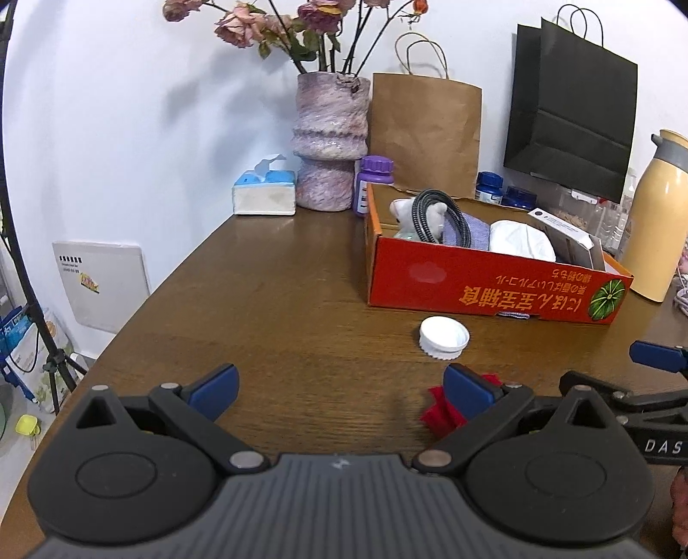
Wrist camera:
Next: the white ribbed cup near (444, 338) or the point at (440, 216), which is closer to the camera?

white ribbed cup near (444, 338)

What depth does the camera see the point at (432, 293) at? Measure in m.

0.282

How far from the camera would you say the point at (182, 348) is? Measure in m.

0.225

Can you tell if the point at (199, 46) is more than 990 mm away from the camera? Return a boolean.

False

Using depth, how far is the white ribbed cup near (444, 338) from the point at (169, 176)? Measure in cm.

67.5

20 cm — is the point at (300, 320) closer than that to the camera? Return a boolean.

False

